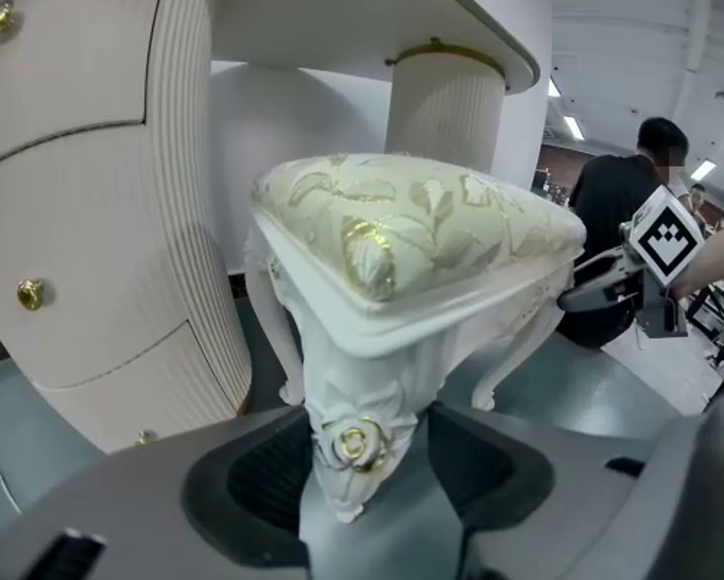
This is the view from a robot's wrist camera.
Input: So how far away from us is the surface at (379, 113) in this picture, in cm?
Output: Approx. 59.0 cm.
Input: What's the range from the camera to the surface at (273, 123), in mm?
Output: Approx. 498 mm.
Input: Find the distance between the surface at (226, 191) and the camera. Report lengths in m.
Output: Approx. 0.550 m.
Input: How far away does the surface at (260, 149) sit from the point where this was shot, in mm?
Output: Approx. 525 mm.
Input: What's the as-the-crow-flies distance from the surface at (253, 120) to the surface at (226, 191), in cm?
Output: Approx. 21.0 cm.
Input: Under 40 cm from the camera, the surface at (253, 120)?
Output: No.
